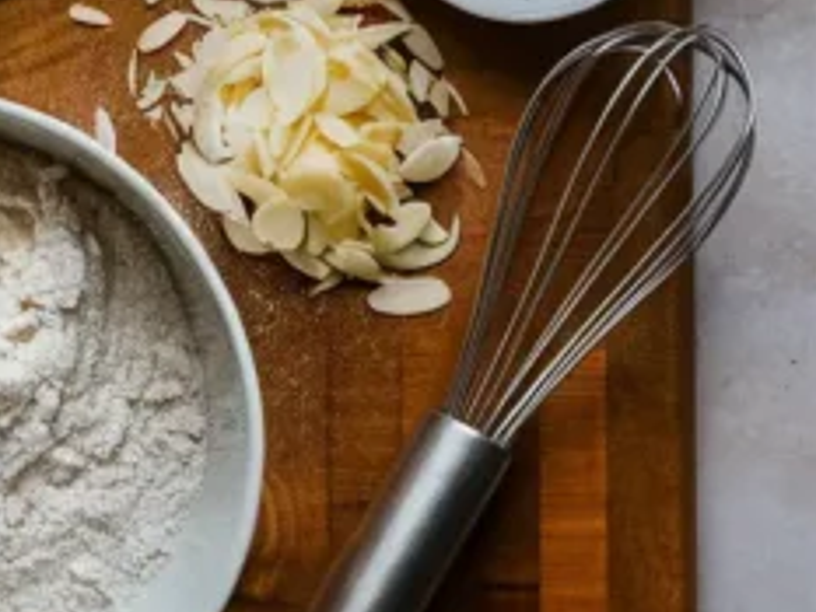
Going straight from the metal whisk at (523, 340) to the spot at (474, 148) covers 5 centimetres.
The distance separating the spot at (618, 508) and the whisk wire loop at (576, 204) is roughly 8 centimetres.
The range from the camera to the spot at (474, 148) is 96 centimetres.
From the viewpoint of this photo, the whisk wire loop is 96 centimetres away.
